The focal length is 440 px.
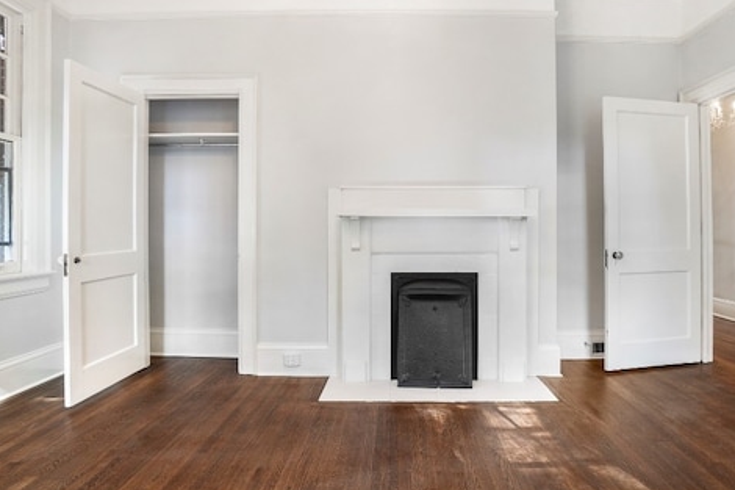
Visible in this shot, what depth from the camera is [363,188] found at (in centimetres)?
317

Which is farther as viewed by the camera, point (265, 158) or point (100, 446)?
point (265, 158)

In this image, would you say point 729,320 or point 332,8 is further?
point 729,320

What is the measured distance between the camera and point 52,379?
10.8 feet

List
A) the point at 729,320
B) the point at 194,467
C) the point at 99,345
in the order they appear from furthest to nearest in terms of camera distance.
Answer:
the point at 729,320, the point at 99,345, the point at 194,467

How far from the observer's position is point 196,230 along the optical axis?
12.7 feet

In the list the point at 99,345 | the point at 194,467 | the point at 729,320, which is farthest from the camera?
the point at 729,320

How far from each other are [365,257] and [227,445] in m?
1.44

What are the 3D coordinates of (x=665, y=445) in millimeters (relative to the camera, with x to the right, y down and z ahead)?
(1501, 1006, 2101)

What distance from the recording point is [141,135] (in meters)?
3.44

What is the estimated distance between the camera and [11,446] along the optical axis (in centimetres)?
232

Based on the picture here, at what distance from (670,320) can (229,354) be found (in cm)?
362

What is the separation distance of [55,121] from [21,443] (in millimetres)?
2207

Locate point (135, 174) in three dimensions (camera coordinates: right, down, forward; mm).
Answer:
(-1713, -525, 3387)

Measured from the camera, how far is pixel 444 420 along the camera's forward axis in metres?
2.47

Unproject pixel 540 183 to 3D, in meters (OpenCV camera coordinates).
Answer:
(1.30, -0.46, 3.18)

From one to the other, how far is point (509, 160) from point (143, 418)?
114 inches

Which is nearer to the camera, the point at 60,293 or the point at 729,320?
the point at 60,293

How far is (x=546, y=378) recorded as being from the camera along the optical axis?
10.2 feet

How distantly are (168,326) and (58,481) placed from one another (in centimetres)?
195

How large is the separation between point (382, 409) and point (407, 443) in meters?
0.46

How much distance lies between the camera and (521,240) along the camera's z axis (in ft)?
10.00

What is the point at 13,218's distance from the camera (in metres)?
3.13
